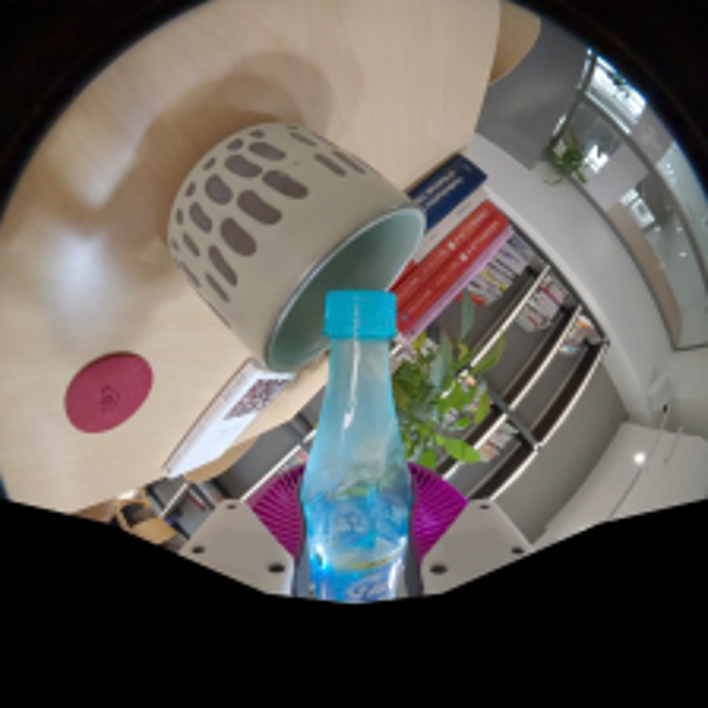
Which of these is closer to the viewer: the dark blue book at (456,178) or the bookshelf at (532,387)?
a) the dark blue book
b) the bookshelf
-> a
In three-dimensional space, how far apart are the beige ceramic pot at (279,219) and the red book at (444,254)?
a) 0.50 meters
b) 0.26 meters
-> b
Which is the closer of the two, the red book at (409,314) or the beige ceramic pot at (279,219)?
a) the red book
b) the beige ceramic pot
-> b
